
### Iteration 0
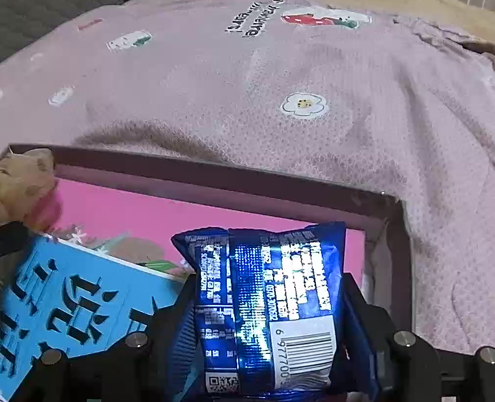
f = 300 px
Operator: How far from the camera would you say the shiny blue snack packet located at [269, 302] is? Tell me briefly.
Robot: Roughly 9.5 cm.
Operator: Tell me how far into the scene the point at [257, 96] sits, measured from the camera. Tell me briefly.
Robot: About 24.0 cm from the camera.
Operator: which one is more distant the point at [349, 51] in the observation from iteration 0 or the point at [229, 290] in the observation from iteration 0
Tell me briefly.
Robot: The point at [349, 51] in the observation from iteration 0, it's more distant.
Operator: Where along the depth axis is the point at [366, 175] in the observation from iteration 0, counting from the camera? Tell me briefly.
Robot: Looks like 17.5 cm.

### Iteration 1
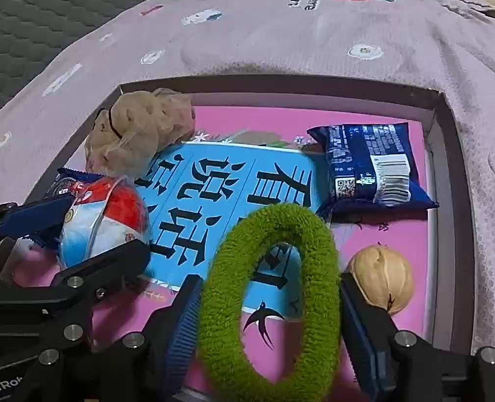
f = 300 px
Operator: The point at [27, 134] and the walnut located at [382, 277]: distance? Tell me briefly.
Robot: Approximately 44.7 cm.
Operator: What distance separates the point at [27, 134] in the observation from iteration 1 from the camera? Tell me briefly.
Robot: Around 33.4 cm.
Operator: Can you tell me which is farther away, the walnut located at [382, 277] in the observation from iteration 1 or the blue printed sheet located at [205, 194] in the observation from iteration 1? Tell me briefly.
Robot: Farther: the blue printed sheet
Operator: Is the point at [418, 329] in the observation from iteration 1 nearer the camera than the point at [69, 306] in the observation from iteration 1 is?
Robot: nope
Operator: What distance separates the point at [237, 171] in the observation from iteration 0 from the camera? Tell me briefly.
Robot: Estimated at 16.3 cm.
